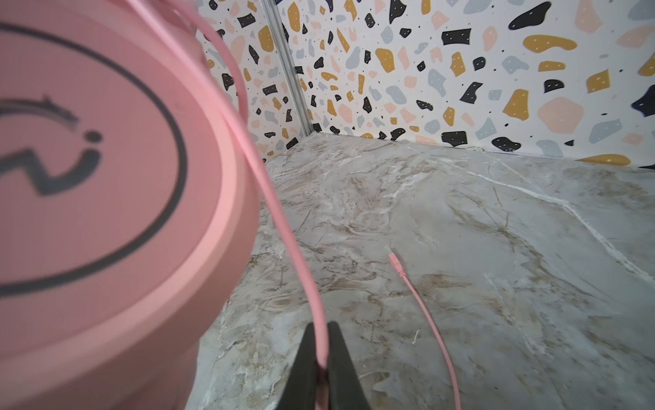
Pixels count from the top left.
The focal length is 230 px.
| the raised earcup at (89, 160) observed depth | 0.056 m |
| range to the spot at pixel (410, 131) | 0.615 m |
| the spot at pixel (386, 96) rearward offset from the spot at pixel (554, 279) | 0.353 m |
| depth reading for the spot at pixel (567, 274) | 0.259 m |
